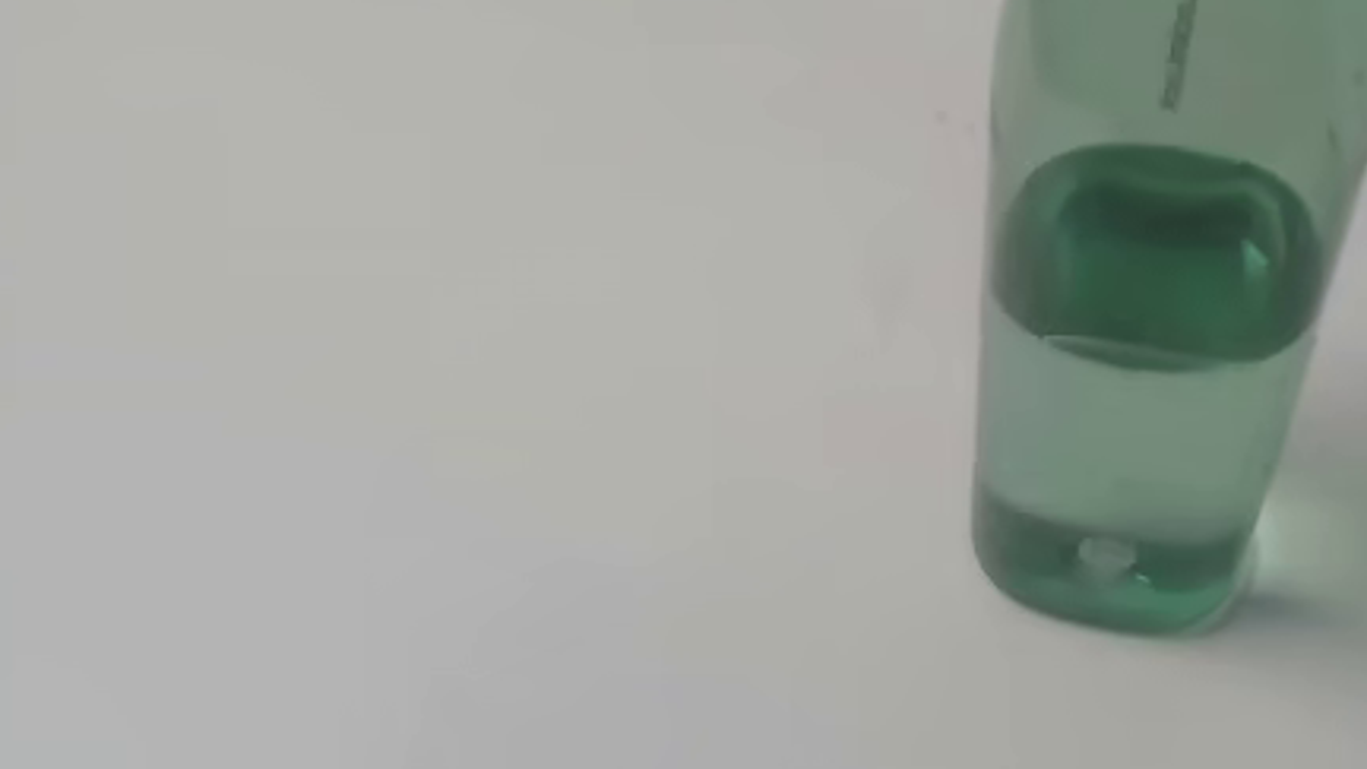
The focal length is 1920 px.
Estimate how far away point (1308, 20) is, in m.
0.31
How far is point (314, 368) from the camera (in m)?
0.51
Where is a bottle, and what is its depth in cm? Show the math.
Position in the image: (1172, 267)
Edges: (990, 166), (1357, 185)
Apparent size = √((1357 − 990)² + (185 − 166)²) = 367 px
True size ≈ 6.3 cm
Depth = focal length × true size ÷ apparent size = 1920 × 6.3 ÷ 367 = 33.0 cm
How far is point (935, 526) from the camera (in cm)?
46.0
